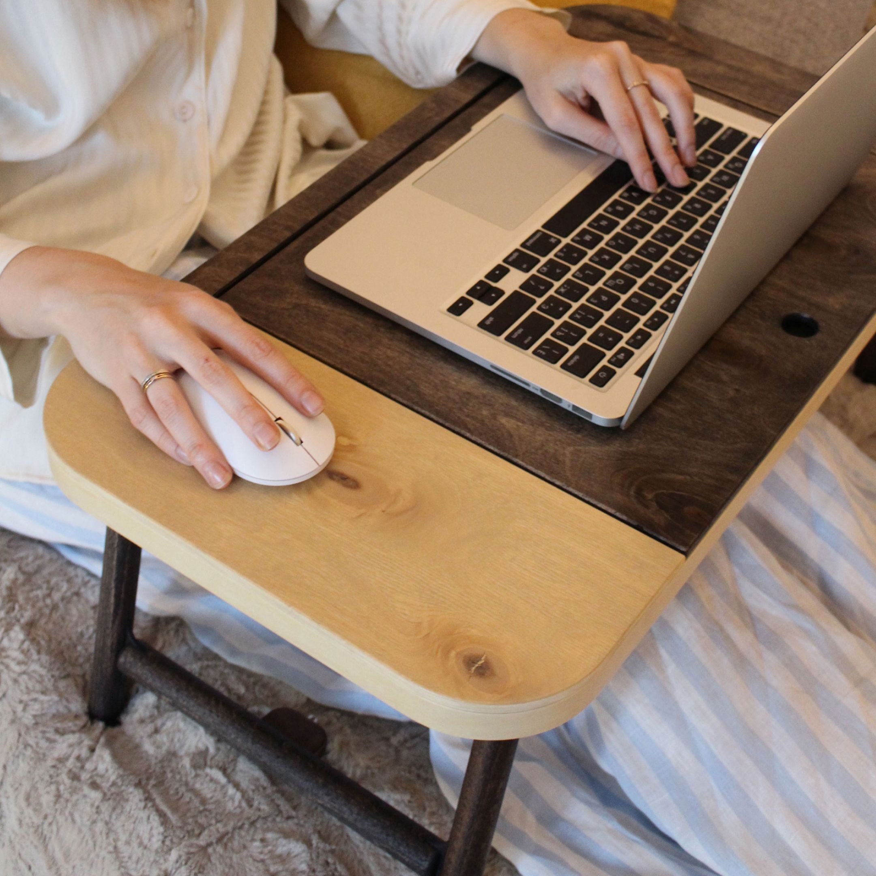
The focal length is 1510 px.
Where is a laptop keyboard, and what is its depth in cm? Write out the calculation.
Pixel: (610, 264)
Opposite edges: (512, 345), (757, 140)
Size in the image = √((757 - 512)² + (345 - 140)²) = 319 px
True size ≈ 21.6 cm
Depth = focal length × true size / size in the image = 1510 × 21.6 / 319 = 102.2 cm
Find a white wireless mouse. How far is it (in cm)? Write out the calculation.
Pixel: (249, 457)
Opposite edges: (179, 382), (322, 468)
Size in the image = √((322 - 179)² + (468 - 382)²) = 167 px
True size ≈ 9.8 cm
Depth = focal length × true size / size in the image = 1510 × 9.8 / 167 = 88.6 cm
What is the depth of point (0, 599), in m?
1.401
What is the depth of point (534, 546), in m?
0.874
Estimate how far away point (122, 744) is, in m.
1.326
